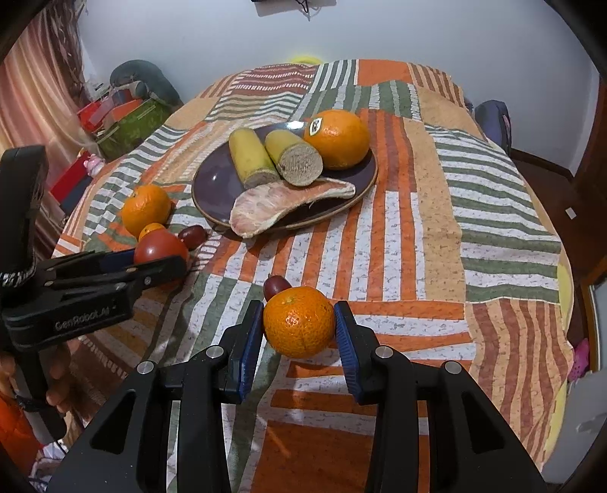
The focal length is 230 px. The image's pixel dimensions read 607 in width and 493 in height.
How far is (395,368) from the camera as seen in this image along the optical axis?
66mm

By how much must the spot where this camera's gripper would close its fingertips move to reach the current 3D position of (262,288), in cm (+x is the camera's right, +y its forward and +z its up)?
(-2.6, 4.1, 1.0)

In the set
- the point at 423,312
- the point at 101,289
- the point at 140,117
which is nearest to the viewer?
the point at 101,289

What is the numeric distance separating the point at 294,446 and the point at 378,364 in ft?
0.28

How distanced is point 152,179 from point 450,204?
383mm

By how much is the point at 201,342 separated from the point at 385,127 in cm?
32.0

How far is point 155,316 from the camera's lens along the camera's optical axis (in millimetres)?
162

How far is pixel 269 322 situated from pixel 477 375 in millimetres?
131

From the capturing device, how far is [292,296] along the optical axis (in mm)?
109

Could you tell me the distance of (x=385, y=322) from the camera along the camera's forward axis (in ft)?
0.46

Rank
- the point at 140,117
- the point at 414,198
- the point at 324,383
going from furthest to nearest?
the point at 140,117, the point at 414,198, the point at 324,383

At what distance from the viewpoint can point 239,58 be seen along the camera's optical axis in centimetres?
99.6

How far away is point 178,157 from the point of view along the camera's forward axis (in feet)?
1.03

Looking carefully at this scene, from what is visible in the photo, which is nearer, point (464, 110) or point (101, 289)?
point (101, 289)

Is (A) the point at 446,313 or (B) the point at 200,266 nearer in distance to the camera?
(A) the point at 446,313

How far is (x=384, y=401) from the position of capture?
0.183 ft

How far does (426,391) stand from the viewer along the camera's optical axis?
0.06m

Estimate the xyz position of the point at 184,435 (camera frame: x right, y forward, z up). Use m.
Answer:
(-0.029, 0.041, -0.047)

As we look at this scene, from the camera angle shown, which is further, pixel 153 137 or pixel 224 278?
pixel 153 137

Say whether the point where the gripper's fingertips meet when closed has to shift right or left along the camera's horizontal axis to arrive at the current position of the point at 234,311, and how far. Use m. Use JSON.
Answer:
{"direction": "left", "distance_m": 0.045}

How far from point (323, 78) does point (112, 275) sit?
54.3 cm

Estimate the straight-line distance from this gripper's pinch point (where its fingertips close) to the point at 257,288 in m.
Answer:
0.05

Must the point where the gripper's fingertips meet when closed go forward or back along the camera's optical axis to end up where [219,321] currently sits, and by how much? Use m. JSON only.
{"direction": "forward", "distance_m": 0.025}

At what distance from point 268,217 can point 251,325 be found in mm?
86

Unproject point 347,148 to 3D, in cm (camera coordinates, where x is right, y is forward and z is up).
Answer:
(4.7, 20.0, 9.6)

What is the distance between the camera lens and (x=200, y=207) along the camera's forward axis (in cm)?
20.3

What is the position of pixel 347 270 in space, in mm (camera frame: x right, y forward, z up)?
(37, 170, -14)
